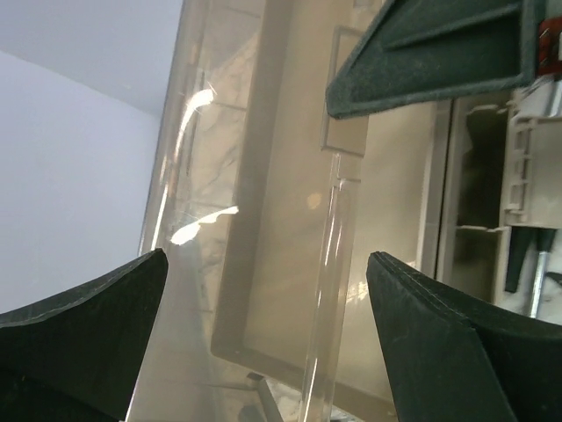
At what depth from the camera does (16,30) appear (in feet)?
1.68

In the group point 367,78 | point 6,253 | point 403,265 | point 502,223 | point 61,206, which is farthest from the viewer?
point 61,206

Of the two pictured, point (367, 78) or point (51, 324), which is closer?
point (51, 324)

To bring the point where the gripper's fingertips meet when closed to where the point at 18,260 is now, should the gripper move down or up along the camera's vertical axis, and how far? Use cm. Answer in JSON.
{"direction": "down", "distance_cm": 4.1}

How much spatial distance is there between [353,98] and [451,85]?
40mm

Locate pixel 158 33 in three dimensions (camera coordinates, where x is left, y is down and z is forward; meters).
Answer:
(0.213, -0.310, 0.582)

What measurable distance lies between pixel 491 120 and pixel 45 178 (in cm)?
57.8

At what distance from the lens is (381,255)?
133 mm

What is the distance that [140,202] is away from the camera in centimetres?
63.0

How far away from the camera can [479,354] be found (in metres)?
0.07

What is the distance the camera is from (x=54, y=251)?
481mm

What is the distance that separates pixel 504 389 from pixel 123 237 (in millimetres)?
599

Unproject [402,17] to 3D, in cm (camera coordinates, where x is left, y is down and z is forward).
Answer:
(-4.6, -7.7, 13.2)

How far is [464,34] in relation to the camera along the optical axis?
123mm

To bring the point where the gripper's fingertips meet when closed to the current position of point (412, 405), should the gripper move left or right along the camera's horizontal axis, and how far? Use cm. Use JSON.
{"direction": "right", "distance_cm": 4.4}

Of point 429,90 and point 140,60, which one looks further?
point 140,60

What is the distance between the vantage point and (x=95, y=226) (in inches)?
21.41

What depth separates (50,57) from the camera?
568mm

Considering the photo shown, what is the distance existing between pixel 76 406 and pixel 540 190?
0.32 metres

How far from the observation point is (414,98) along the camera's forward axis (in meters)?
0.14

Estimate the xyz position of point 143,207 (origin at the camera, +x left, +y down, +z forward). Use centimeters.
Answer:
(25.8, -1.5, 63.2)

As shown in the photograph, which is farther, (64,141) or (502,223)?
(64,141)

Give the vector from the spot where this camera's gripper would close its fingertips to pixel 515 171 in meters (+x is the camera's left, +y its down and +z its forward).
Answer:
(-0.196, -0.054, 0.128)

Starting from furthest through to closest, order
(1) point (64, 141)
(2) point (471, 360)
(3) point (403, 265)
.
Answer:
(1) point (64, 141), (3) point (403, 265), (2) point (471, 360)

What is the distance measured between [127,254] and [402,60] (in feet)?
1.79

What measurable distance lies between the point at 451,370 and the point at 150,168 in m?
0.69

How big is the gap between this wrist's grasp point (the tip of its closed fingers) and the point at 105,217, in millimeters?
505
